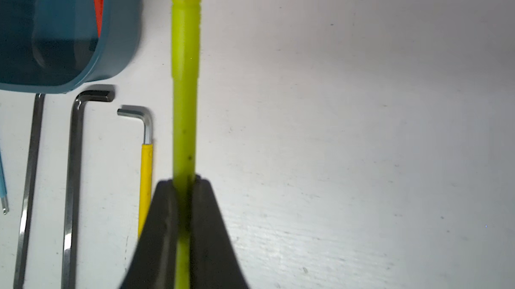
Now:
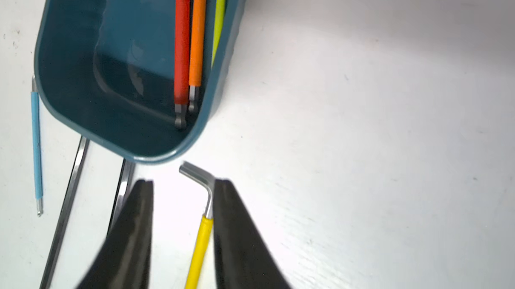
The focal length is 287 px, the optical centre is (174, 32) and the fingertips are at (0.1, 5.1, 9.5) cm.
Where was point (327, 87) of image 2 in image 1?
out of view
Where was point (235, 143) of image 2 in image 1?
[158, 71]
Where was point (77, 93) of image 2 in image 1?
[18, 72]
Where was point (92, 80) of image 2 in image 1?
[33, 62]
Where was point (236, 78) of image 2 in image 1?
[149, 16]
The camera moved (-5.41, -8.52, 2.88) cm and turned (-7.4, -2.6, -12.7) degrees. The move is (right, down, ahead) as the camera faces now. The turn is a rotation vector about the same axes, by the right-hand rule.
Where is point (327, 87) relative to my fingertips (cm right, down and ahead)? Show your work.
In image 1: out of view, so can't triangulate
Estimated depth ≈ 20.6 cm
Right of the camera ≈ 10.9 cm
Down from the camera ≈ 3.7 cm
From the fingertips = (right, down, depth) - fingertips = (10.9, 3.7, 20.6) - (0.1, 5.1, 9.5) = (10.8, -1.4, 11.1) cm
Would the fingertips close on that exact spot? no
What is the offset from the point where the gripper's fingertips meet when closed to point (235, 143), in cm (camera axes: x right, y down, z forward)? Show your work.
In image 1: (158, 71)
Lens distortion: small
Corrected for the turn = (158, 71) rotated by (7.4, 2.6, 12.7) degrees = (167, 31)
Parallax in y = 31 - 143 = -112 px
Pixels from centre = 31 - 32 = -1 px
Depth = (focal length × move down - pixels from centre × move ahead) / parallax = (287 × (-8.52) - (-1) × 2.88) / (-112) = (-2445.24 - (-2.88)) / (-112) = -2442.36 / (-112) = 21.8 cm
Right of the camera ≈ 4.6 cm
Down from the camera ≈ 7.9 cm
From the fingertips = (right, down, depth) - fingertips = (4.6, 7.9, 21.8) - (0.1, 5.1, 9.5) = (4.5, 2.8, 12.3) cm
Would the fingertips close on that exact spot? no
